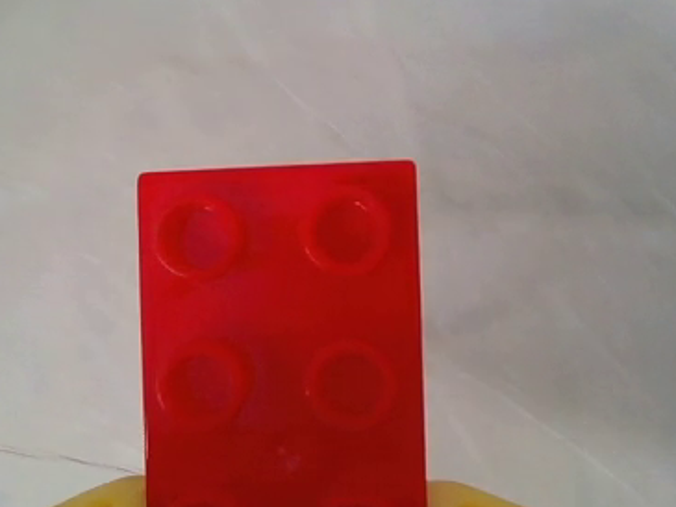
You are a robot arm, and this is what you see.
- How far back from the lens is the spot at pixel (212, 80)?
A: 8.4 in
B: 15.9 in
- A: 8.4 in
- Q: distance between the spot at pixel (30, 87) and the spot at pixel (78, 230)?
A: 12.3 in
B: 6.8 in
C: 3.8 in
D: 2.1 in
- D: 2.1 in
- What distance is there between the spot at pixel (289, 130) and the spot at pixel (212, 80)?
A: 0.3 in
B: 1.2 in
C: 0.5 in
D: 2.6 in
- B: 1.2 in
- In this picture, how far from the camera is the spot at pixel (30, 87)?
A: 24.4 in
B: 5.4 in
C: 14.8 in
D: 9.0 in
- D: 9.0 in
- what is distance of the spot at pixel (289, 130) to the camera
A: 8.0 in
B: 4.4 in
- A: 8.0 in
- depth of the spot at pixel (619, 415)
A: 6.8 in
B: 2.0 in
C: 1.1 in
D: 3.7 in
- A: 6.8 in
